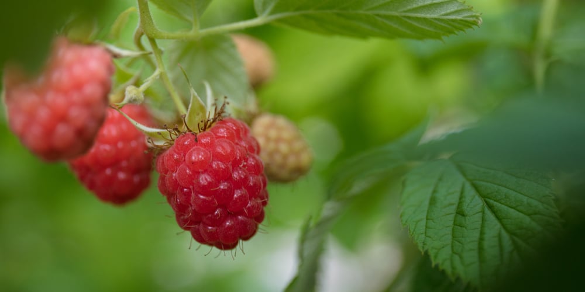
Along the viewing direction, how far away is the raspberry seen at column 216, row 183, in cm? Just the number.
16.4
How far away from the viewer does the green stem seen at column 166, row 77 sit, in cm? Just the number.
16.6
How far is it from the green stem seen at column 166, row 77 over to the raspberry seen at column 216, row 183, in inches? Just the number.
0.9
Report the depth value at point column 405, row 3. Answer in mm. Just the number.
164
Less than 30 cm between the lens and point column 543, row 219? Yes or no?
yes
